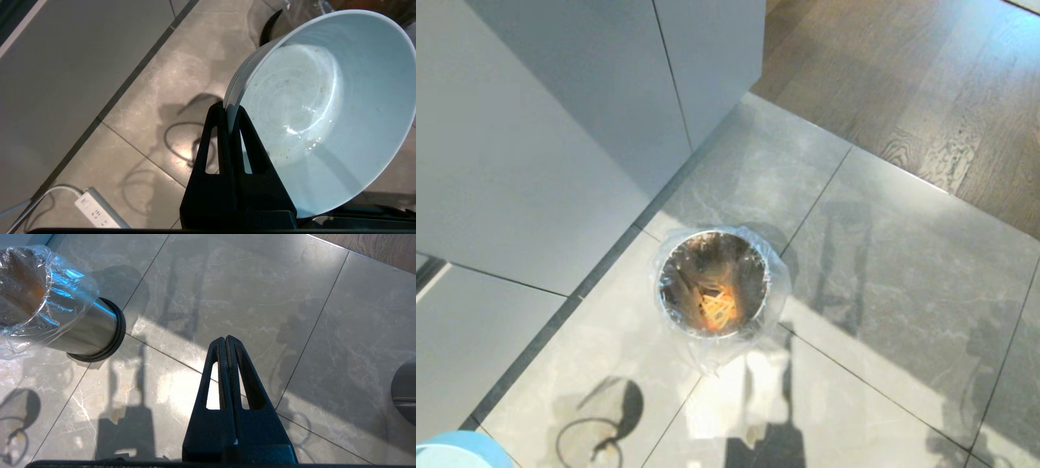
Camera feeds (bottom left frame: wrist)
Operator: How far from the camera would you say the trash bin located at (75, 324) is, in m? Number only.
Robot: 0.465
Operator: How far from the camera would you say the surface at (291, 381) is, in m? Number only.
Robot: 0.618
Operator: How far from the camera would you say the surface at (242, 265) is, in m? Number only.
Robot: 0.701
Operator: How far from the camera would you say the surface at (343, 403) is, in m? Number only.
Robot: 0.597
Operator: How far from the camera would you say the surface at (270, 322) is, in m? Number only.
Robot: 0.658
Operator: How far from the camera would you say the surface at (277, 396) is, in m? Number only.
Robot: 0.614
